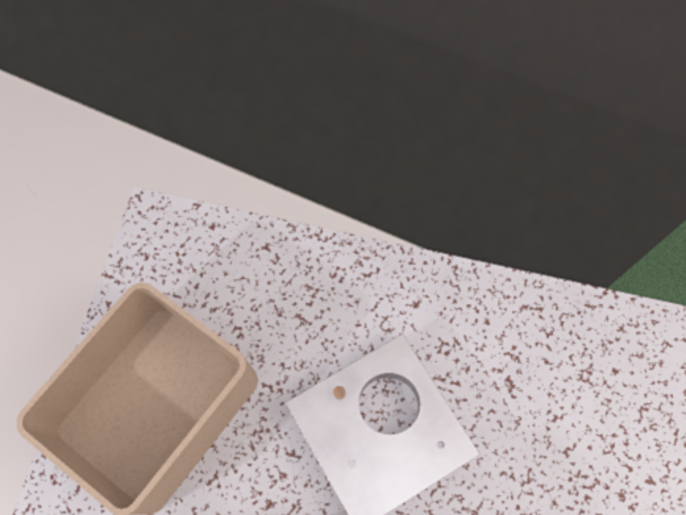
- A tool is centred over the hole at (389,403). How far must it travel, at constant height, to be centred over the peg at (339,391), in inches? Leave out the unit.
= 1.5
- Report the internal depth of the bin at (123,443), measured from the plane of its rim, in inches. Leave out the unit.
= 2.3
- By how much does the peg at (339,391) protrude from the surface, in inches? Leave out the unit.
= 0.4
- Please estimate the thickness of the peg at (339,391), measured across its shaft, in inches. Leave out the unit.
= 0.4
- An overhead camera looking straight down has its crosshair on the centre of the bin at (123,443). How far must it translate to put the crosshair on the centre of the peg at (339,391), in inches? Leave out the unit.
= 5.7
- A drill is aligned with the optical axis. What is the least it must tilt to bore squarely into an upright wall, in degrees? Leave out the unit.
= 70
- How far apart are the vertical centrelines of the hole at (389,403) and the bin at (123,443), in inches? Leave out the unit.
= 7.2
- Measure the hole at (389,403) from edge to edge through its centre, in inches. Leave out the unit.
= 1.8
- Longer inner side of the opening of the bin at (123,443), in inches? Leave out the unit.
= 5.0
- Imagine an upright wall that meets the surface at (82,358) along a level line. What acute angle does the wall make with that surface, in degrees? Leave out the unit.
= 1
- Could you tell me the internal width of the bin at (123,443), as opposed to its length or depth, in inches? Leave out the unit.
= 4.0
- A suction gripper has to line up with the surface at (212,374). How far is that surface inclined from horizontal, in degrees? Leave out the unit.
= 0
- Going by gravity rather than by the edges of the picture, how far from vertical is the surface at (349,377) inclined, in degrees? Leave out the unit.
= 90
